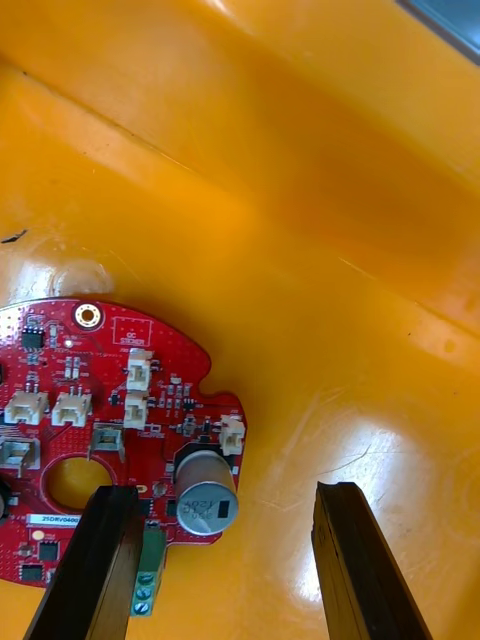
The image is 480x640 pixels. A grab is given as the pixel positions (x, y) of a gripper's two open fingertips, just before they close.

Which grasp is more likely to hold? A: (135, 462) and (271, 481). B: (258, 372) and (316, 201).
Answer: A

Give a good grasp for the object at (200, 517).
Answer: [[88, 476], [322, 458]]

